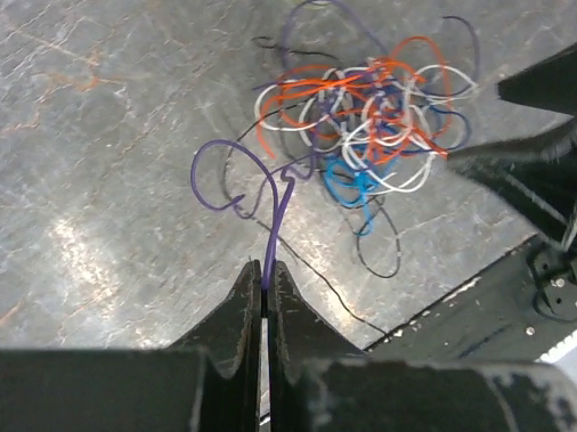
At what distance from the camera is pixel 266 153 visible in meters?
0.35

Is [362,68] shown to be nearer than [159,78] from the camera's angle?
No

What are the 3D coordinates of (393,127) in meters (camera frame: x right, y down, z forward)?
(0.084, -0.071, 0.359)

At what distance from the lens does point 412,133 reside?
0.38m

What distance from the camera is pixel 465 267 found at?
419mm

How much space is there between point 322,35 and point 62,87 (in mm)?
200

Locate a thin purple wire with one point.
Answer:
(243, 174)

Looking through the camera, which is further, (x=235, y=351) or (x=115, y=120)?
(x=115, y=120)

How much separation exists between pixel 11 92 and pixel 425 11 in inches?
12.97

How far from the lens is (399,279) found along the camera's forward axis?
0.40 m

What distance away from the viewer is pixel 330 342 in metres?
0.08

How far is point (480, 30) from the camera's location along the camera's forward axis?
1.305 feet

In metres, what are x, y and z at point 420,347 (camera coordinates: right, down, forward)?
(0.120, 0.120, 0.412)

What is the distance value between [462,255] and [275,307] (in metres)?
0.35

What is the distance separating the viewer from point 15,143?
0.30m

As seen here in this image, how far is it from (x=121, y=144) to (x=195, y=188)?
0.06 metres

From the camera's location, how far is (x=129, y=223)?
329 mm

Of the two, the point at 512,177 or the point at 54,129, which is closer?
the point at 512,177
